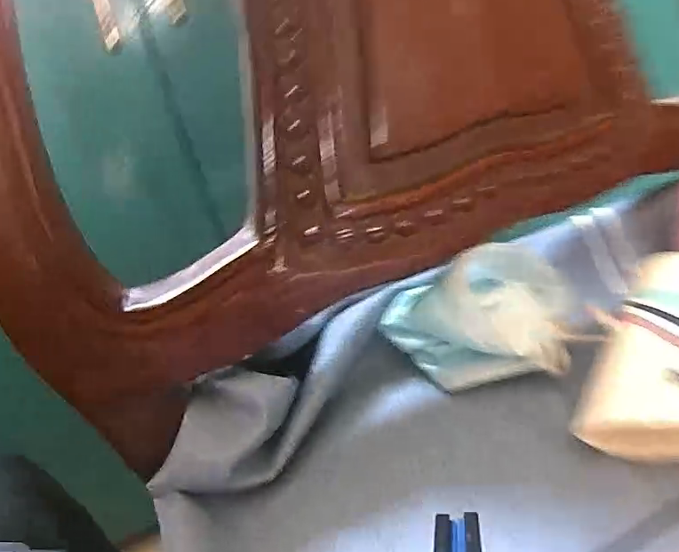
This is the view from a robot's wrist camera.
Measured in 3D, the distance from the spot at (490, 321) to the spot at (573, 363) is 0.059 metres.
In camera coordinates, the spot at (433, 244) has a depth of 0.226 metres.
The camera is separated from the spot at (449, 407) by 0.263 metres.
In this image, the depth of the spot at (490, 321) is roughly 0.240 metres.
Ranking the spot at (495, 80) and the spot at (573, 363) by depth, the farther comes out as the spot at (573, 363).
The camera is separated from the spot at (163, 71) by 0.496 metres.
